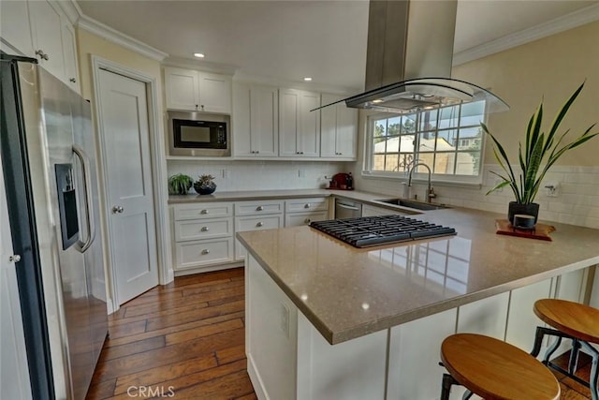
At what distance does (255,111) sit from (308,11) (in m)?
1.76

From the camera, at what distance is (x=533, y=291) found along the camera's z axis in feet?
5.34

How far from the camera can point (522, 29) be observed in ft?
6.97

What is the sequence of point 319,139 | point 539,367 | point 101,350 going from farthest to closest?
point 319,139
point 101,350
point 539,367

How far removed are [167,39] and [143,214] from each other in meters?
1.60

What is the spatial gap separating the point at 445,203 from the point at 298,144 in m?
1.96

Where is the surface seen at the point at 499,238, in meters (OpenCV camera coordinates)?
(1.13, 0.22, 1.58)

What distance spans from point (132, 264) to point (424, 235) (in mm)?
2548

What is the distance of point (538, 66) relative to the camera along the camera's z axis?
7.00ft

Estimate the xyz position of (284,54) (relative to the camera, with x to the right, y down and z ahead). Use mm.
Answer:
(-141, -1406, 2717)

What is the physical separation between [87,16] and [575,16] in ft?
11.1

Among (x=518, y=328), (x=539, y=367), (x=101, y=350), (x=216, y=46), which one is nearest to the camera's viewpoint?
(x=539, y=367)

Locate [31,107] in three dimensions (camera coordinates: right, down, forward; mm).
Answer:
(-1062, -367, 1110)

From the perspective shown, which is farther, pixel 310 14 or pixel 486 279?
pixel 310 14

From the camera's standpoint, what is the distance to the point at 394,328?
1.18 m

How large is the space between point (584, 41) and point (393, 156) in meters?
1.96

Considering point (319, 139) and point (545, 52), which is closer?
point (545, 52)

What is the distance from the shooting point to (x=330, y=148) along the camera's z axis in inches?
160

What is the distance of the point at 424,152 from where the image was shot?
3174mm

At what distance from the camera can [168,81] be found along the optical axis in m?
2.98

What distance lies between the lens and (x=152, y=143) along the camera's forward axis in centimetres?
275

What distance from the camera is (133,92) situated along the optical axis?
2559 millimetres
